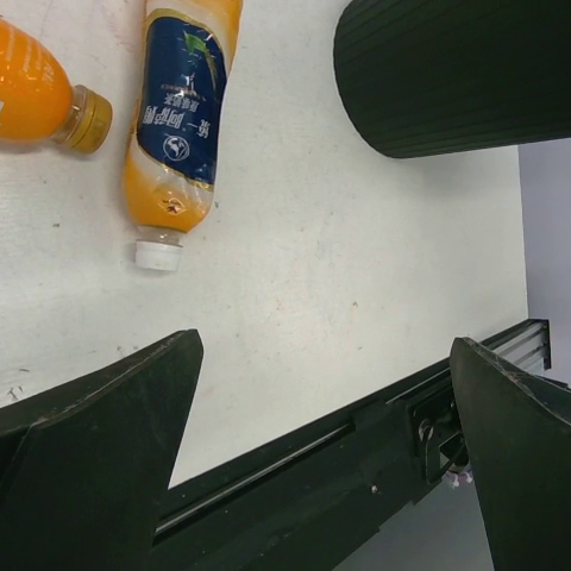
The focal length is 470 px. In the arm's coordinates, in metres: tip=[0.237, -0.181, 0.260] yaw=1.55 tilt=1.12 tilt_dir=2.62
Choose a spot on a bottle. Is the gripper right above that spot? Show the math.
Bottle: pixel (192, 35)
Going straight down, the gripper lands at: (88, 320)
Error right in the picture ≈ 0.042 m
Error up in the picture ≈ 0.194 m
Picture right, in the arm's axes = (cos(yaw), sin(yaw)) = (cos(1.55), sin(1.55)) = (0.021, 1.000)
Picture up, in the arm's axes = (-sin(yaw), cos(yaw)) = (-1.000, 0.021)
Move = error right × picture right + error up × picture up = 0.042 × (0.021, 1.000) + 0.194 × (-1.000, 0.021) = (-0.193, 0.046) m
Target = tip + move = (0.237, -0.181) + (-0.193, 0.046) = (0.044, -0.135) m
Length of the move = √((-0.193)² + 0.046²) = 0.198 m
Lined up (within 0.02 m)? 0.198 ≥ 0.02, so no
